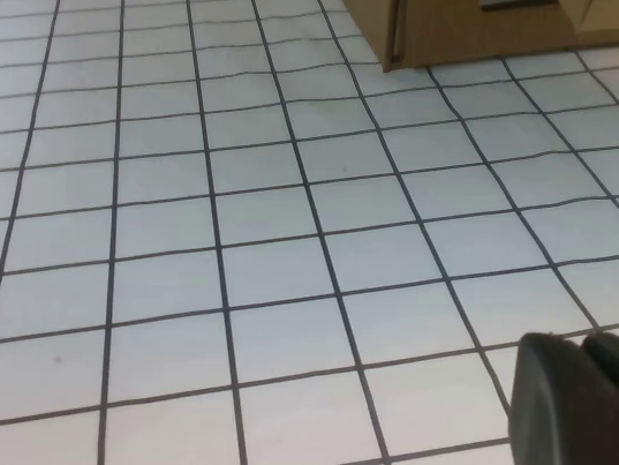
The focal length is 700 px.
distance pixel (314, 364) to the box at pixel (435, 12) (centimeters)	23.9
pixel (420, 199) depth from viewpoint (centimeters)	34.6
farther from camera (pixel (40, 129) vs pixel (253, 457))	pixel (40, 129)
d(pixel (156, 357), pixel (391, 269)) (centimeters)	10.7
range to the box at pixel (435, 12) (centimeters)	41.2
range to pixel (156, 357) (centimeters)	27.7
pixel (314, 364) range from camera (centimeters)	27.2
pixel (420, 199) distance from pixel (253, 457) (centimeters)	15.8
